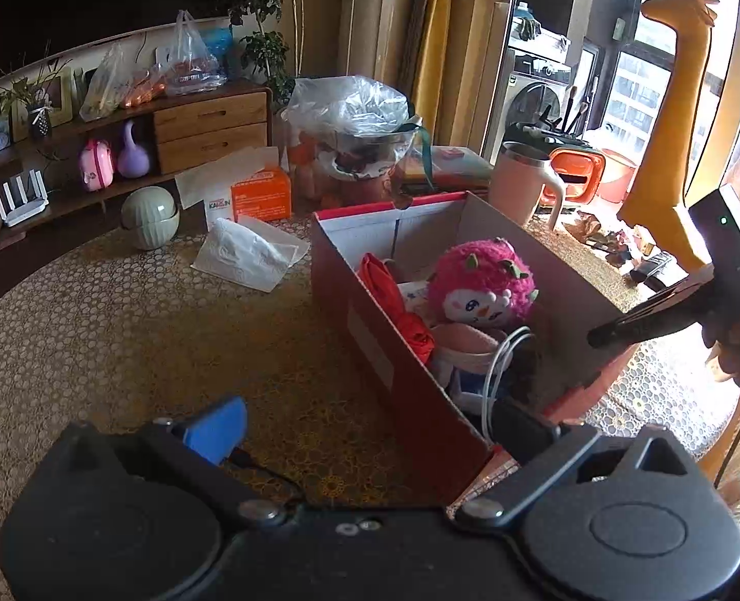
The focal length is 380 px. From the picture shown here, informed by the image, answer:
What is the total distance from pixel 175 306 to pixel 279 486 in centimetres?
24.4

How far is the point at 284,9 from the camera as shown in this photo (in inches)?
51.14

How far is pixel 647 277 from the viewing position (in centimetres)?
53.7

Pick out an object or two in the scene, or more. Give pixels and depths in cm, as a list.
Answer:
- white crumpled tissue [249,255]: 46.0 cm
- orange tissue carton [257,199]: 50.6 cm

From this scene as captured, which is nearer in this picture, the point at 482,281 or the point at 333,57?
the point at 482,281

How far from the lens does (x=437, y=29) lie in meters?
1.355

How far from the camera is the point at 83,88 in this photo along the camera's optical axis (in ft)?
3.600

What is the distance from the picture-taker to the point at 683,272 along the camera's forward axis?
1.921 ft

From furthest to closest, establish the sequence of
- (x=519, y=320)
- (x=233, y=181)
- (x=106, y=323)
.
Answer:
1. (x=233, y=181)
2. (x=106, y=323)
3. (x=519, y=320)

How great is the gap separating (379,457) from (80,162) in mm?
1607

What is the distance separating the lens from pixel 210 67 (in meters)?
1.299

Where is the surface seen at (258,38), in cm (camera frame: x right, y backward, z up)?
(-49.9, -136.0, 117.3)

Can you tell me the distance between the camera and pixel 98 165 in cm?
117.9

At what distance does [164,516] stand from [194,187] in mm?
512

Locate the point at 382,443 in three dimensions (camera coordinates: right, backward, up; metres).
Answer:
(0.011, -0.303, -0.119)

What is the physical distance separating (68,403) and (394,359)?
12.76 inches

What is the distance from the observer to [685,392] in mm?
359

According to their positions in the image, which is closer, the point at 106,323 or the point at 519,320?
the point at 519,320
